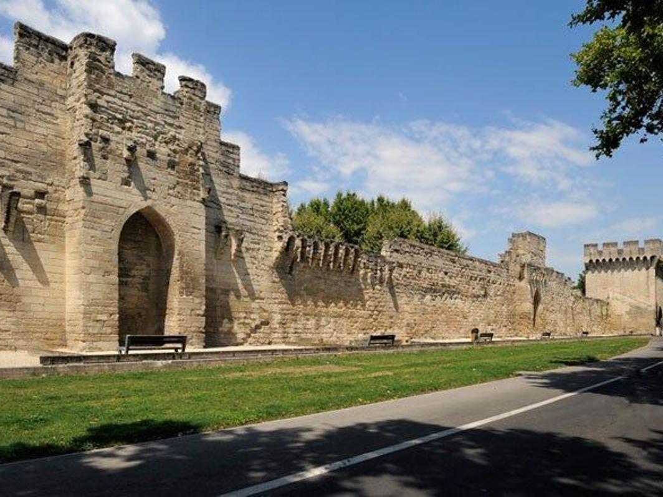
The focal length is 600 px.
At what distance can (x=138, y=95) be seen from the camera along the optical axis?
1858 cm

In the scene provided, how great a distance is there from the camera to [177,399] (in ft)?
30.7

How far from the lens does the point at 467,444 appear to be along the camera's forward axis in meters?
6.59

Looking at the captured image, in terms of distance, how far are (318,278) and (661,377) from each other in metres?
14.0

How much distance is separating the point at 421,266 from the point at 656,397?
69.5 feet

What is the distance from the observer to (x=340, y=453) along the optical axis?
19.9ft

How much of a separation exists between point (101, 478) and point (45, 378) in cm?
716

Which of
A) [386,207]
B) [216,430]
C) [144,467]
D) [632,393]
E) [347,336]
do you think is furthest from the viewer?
[386,207]

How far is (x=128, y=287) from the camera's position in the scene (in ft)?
61.7

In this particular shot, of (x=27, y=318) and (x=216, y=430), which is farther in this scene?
(x=27, y=318)

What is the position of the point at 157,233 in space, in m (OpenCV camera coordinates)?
(-5.70, -0.50, 19.52)

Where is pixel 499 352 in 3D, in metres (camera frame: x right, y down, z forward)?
(6.66, 4.11, 23.72)

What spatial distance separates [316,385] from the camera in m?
11.5

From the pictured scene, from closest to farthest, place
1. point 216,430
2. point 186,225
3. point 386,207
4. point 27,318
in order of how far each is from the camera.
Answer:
1. point 216,430
2. point 27,318
3. point 186,225
4. point 386,207

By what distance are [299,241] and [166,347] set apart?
368 inches

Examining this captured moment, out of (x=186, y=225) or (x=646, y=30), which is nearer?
(x=646, y=30)

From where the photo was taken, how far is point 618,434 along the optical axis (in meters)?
7.40

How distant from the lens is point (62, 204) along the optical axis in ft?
55.8

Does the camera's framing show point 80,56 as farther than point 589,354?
No

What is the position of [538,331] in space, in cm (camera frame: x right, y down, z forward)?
(1522, 606, 4394)

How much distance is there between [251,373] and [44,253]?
7.19m

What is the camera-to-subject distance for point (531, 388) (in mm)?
11852

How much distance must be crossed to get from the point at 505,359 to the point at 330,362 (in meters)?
6.18
